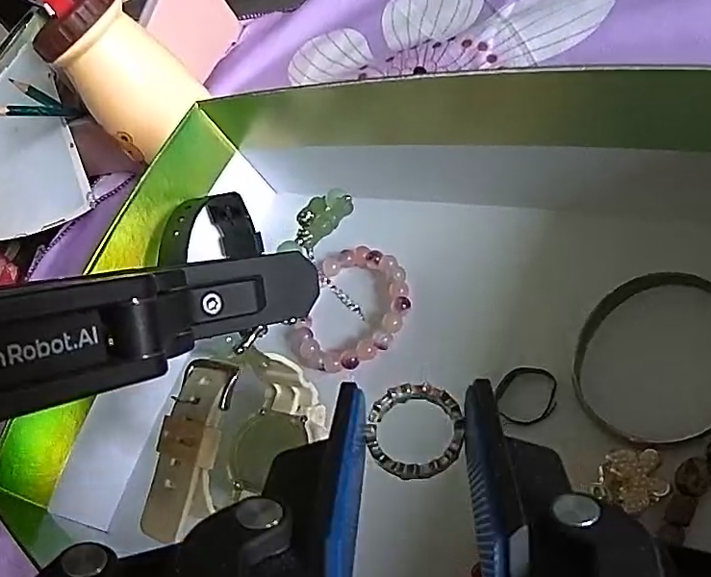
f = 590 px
Compute the depth of point 481,268 in camera coordinates. Answer in cm.
=> 22.6
Compute the depth of point 231,455 in camera coordinates. Answer in cm.
=> 21.9
Compute the depth of point 528,349 in camera coordinates. Answer in cm.
=> 19.8
Compute the depth of point 94,312 in camera coordinates. Answer in cm.
=> 9.4
Compute the depth of point 315,89 in camera coordinates. Answer in cm.
=> 22.0
Compute the depth of point 683,491 in camera coordinates. Answer in cm.
=> 14.3
